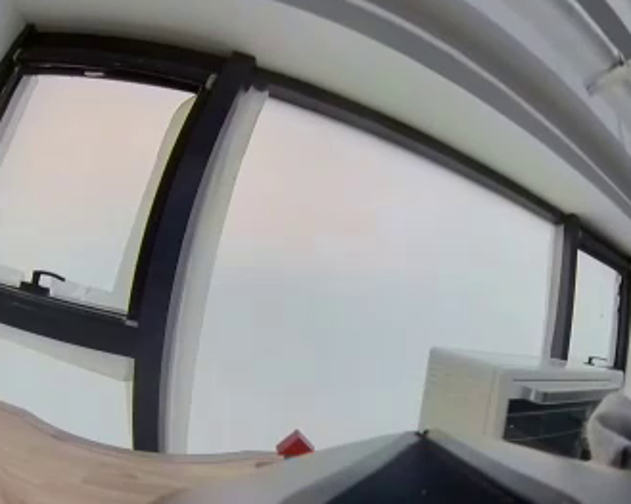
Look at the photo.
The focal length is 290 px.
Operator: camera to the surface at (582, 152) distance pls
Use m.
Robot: 0.920 metres.
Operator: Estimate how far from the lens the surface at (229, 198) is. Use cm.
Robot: 94.6 centimetres.
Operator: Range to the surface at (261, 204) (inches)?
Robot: 38.1 inches.
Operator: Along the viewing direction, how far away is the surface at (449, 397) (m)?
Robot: 0.471 metres.
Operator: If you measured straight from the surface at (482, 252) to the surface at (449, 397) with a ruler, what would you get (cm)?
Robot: 83.6 centimetres.
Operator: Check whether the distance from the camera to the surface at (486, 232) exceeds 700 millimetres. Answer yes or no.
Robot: Yes.
